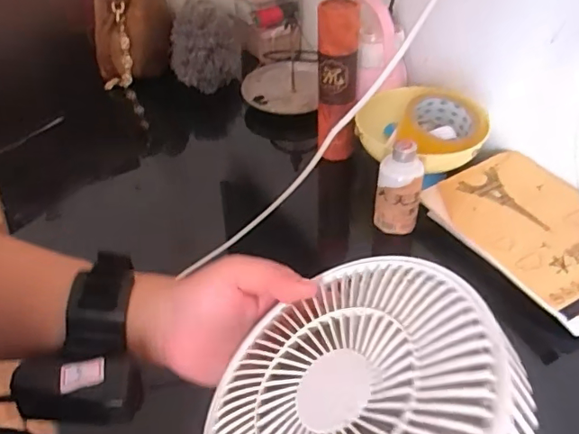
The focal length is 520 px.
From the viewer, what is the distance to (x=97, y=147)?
1.121 meters

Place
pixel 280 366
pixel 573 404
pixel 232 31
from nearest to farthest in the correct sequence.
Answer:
pixel 280 366, pixel 573 404, pixel 232 31

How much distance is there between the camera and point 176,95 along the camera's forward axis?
40.04 inches

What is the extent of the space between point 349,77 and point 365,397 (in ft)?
1.823

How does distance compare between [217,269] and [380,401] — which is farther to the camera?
[217,269]

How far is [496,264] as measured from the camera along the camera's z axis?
1.896ft

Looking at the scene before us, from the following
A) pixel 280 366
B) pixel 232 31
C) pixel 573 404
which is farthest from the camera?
pixel 232 31

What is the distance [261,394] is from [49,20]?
123.9 cm

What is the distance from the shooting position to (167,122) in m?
1.070

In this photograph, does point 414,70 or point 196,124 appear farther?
point 196,124

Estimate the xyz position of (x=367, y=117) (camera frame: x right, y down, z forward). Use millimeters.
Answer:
(119, -154, 798)

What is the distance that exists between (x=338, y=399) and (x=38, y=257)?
0.217 meters

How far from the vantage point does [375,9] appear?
72.9 cm

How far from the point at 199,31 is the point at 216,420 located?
0.796 metres

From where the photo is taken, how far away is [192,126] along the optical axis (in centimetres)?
107.8

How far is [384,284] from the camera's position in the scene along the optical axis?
0.261 metres

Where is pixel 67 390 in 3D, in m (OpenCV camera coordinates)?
(-0.123, 0.095, 0.287)

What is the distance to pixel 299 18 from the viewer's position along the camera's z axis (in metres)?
1.027

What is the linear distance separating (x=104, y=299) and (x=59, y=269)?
41mm

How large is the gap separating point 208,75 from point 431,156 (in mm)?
480

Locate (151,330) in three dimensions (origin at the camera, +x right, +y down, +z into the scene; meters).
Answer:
(-0.084, 0.069, 0.316)

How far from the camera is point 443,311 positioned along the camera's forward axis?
22.9cm

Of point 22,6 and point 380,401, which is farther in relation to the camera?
point 22,6
